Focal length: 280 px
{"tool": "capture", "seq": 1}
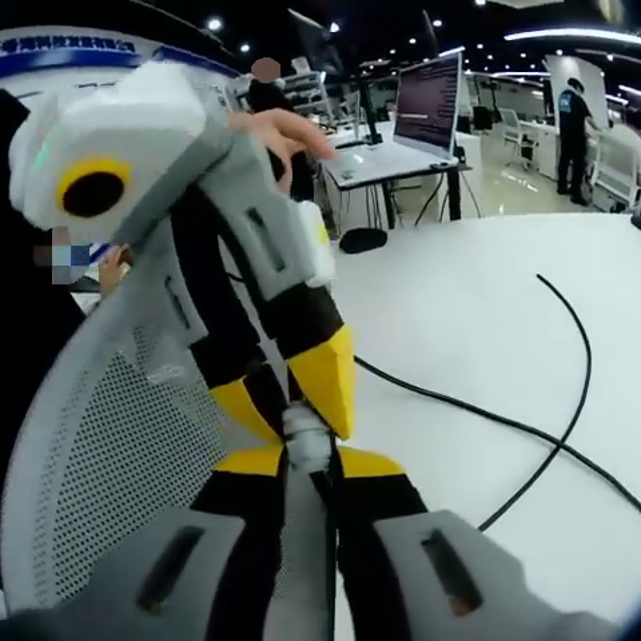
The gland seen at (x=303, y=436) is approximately 1.9 cm in width.
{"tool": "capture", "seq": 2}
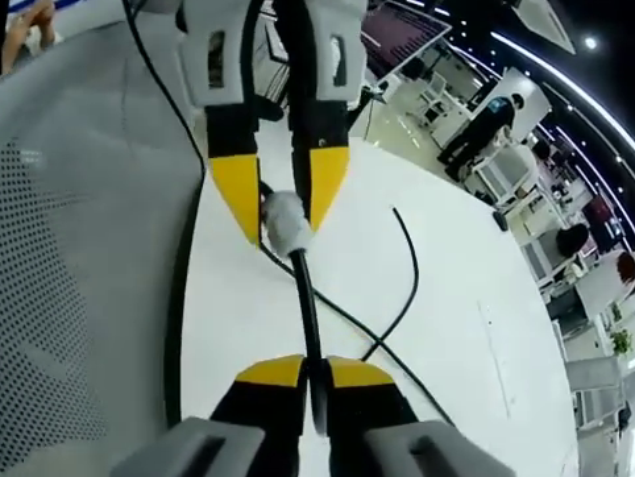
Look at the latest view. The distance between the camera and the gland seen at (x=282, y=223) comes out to 12.1 cm.
